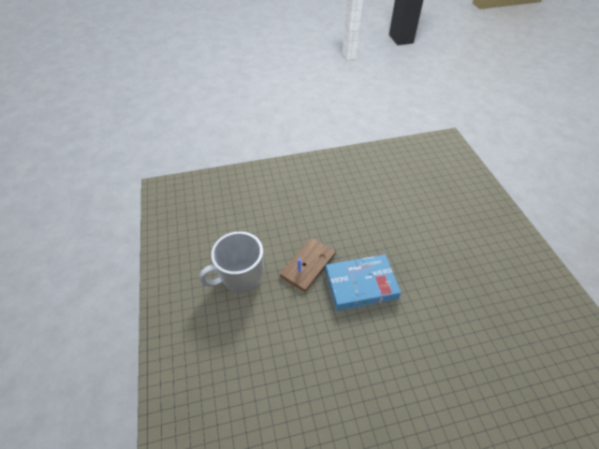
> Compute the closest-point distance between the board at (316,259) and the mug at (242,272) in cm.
2.8
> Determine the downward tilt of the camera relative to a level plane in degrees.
51
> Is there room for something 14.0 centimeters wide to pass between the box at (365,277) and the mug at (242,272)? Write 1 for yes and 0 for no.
0
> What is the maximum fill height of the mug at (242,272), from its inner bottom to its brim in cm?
6.7
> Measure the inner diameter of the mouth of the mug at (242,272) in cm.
6.9
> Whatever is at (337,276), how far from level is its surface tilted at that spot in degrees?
0
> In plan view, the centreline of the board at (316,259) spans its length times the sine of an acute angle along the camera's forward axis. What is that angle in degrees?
55
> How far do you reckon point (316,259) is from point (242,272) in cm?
13.8
